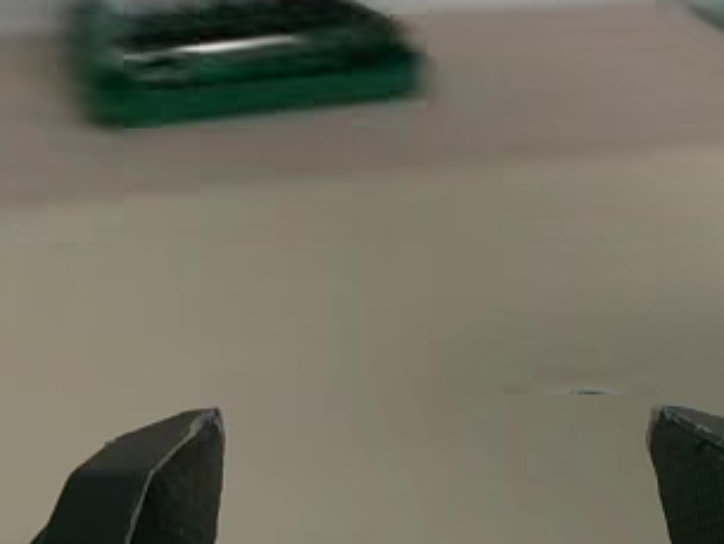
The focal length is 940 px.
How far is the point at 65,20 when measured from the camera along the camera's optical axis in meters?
0.48

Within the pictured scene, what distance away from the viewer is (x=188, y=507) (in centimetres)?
8.5

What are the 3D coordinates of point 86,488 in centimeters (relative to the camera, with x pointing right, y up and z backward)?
(-2.2, -1.7, -7.4)

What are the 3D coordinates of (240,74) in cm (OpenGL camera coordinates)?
(-5.2, 8.4, -41.2)

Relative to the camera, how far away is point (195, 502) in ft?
0.29

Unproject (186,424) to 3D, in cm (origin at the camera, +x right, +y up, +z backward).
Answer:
(-1.7, -1.5, -9.1)

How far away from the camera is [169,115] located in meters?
0.40

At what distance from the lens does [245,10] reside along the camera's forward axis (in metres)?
0.46

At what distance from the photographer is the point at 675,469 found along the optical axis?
3.79 inches

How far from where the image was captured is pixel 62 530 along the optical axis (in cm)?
7.0

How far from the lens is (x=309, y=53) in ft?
1.38

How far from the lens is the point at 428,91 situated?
0.44 meters
